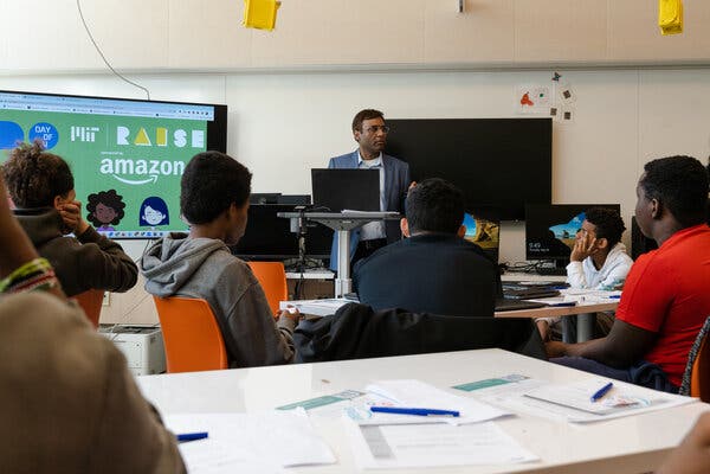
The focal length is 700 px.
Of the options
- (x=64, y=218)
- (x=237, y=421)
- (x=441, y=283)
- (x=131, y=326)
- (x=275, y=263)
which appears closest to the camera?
(x=237, y=421)

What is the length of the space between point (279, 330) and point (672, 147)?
4.41m

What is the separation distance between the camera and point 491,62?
536 cm

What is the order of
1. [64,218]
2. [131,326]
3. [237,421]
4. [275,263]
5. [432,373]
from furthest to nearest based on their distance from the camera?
[131,326], [275,263], [64,218], [432,373], [237,421]

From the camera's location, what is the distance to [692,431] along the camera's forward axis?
554mm

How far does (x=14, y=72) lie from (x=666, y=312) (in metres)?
5.45

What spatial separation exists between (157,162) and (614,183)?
11.8 feet

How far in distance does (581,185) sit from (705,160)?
0.94m

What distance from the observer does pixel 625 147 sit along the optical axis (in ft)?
18.0

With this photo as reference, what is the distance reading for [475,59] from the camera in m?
5.34

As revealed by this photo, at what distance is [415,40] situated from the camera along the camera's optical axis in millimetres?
5391

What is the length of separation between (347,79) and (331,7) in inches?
22.3

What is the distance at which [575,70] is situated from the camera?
5.49 metres

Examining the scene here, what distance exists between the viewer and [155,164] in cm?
539

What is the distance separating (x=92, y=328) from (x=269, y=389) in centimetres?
84

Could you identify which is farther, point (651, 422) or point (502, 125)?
point (502, 125)

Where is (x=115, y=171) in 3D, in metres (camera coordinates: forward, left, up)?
(5.33, 1.84, 0.50)

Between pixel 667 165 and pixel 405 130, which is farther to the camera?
pixel 405 130

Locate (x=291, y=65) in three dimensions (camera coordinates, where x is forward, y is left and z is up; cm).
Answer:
(545, 50, 134)

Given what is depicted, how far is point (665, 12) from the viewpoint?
13.0ft

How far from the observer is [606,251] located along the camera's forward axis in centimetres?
378

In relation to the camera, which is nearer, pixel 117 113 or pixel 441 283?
pixel 441 283

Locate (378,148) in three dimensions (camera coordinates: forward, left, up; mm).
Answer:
(4930, -163, 624)
